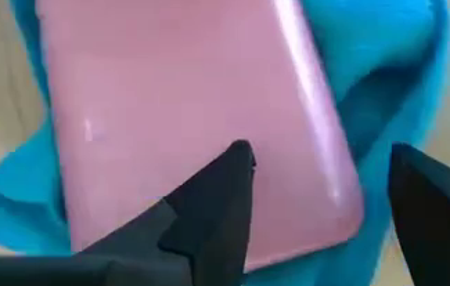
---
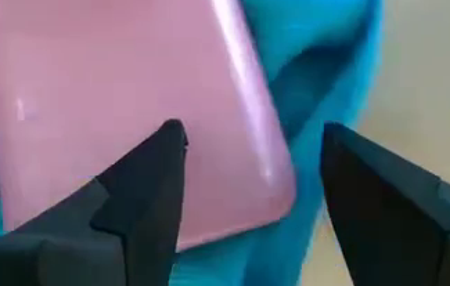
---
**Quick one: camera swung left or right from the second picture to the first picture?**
left

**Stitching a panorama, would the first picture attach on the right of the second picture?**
no

